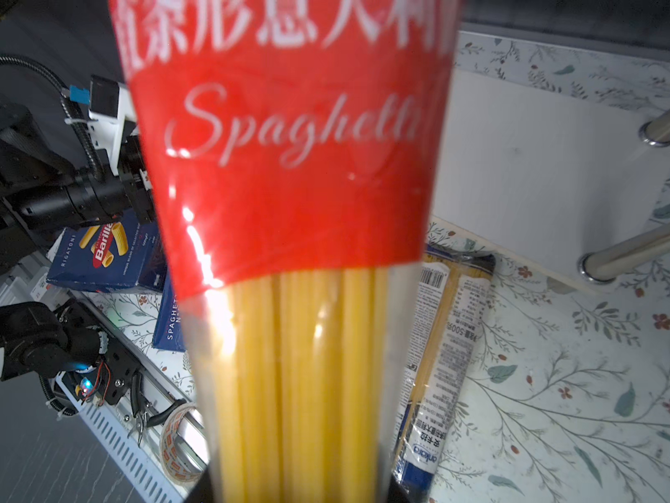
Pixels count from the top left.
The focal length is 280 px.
<question>Is the surface at (x=354, y=439) nearer to the camera than the surface at (x=116, y=455), or the other way round?</question>
<answer>surface at (x=354, y=439)</answer>
<question>Compute the depth of the surface at (x=627, y=286) in camera coordinates. Give it in millimetres. Digits only.</question>
<answer>366</answer>
<question>What depth would a depth sensor at the camera report for the surface at (x=485, y=352), in millimetres? Digits only.</question>
<answer>367</answer>
<question>How do the surface at (x=538, y=370) and the surface at (x=44, y=273) compare, which is closer to the camera?</question>
<answer>surface at (x=538, y=370)</answer>
<question>I want to know how far the surface at (x=499, y=327) is from the camera. Give it in millimetres. Digits only.</question>
<answer>373</answer>
